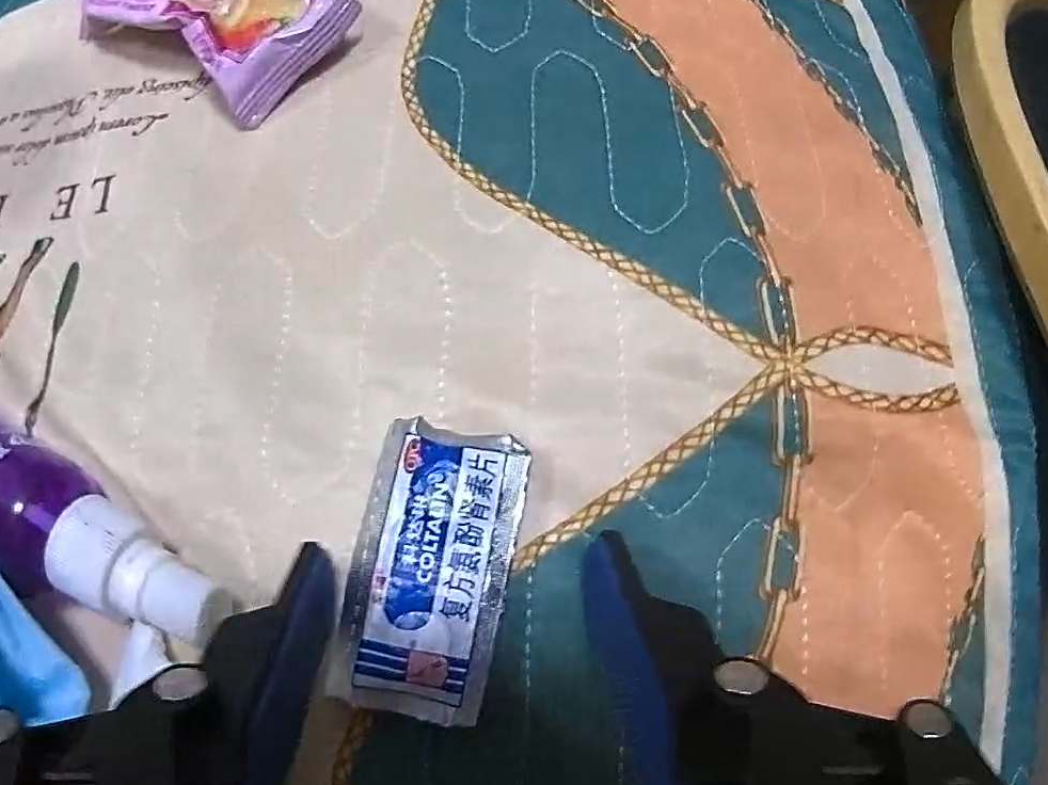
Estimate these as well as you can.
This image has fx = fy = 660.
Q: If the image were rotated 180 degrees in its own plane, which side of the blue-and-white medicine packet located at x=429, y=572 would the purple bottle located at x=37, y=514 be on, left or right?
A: right
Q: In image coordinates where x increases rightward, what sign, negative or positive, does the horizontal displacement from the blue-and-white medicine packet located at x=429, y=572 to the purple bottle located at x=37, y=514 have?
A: negative
